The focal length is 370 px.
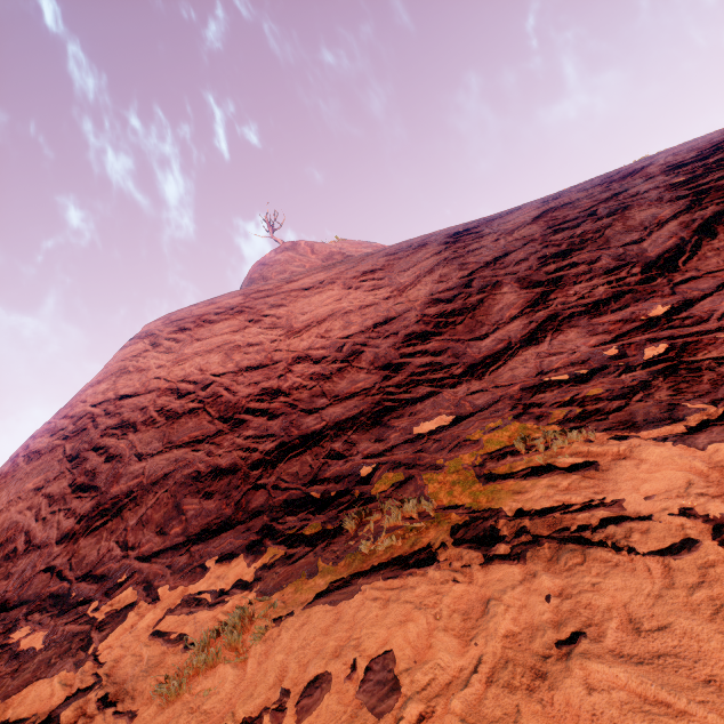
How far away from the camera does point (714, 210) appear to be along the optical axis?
5662 millimetres

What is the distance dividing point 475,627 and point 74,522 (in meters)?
6.19

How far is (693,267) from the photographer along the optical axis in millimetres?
4804

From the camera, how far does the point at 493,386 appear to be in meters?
4.55

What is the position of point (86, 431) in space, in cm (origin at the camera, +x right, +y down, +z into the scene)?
(-573, 143, 759)

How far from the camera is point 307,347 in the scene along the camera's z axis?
8.25 meters

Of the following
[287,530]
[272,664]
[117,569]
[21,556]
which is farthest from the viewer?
[21,556]

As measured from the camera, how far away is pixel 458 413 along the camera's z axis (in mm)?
4317

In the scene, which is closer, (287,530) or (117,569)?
(287,530)

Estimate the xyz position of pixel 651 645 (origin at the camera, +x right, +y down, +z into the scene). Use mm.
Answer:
(1037, 1015, 1309)

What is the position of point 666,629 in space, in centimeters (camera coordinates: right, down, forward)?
(111, 97, 133)

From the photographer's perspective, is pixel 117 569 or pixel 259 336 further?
pixel 259 336

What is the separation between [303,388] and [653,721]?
6080mm

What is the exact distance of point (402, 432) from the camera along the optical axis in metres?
4.51

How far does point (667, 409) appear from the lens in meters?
2.78

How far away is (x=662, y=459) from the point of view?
225 centimetres

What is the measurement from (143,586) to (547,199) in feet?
40.9

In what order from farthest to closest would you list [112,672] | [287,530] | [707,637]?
[287,530], [112,672], [707,637]

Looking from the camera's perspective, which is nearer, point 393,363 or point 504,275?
point 393,363

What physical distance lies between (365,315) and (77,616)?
6.82 m

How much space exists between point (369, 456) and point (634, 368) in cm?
289

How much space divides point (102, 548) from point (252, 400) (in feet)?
10.1

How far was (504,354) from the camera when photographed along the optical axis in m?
5.20
